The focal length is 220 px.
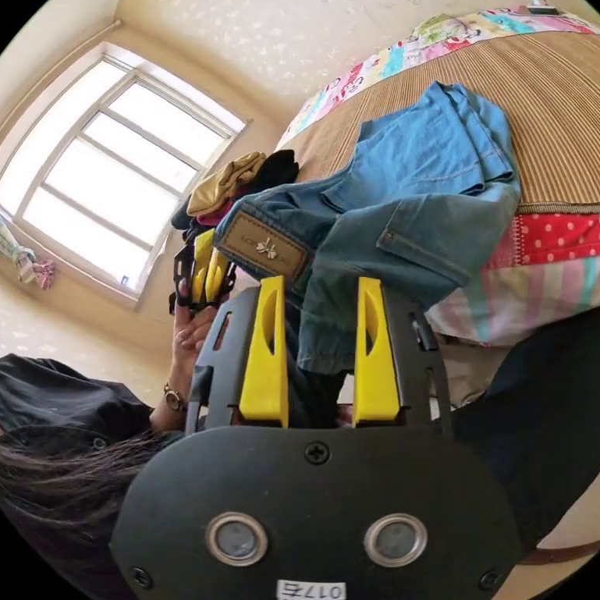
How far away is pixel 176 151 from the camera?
154.5cm

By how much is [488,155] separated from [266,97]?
7.648ft

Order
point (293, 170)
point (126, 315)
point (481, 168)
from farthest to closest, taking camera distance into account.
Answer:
point (126, 315) > point (293, 170) > point (481, 168)

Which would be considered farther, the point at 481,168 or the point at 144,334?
the point at 144,334

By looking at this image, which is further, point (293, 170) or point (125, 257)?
point (125, 257)

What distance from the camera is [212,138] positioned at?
67.92 inches

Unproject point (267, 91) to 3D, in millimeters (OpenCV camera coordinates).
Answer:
(-360, -1965, 1508)

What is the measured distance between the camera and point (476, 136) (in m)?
0.203

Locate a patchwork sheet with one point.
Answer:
[590,246]

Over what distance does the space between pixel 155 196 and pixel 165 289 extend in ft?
2.655

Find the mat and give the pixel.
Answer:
(582, 113)

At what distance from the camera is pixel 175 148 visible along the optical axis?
5.035 feet

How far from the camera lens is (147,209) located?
1.518 metres

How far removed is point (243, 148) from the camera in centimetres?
172.2

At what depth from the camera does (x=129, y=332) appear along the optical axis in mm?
1453

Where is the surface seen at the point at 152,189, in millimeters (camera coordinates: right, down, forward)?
(-1286, -915, 1508)

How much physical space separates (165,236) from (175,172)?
0.620m

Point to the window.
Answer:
[106,168]

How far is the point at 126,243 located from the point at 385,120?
1.953m

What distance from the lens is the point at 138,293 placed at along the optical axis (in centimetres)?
148.1

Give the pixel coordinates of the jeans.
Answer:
(410, 207)
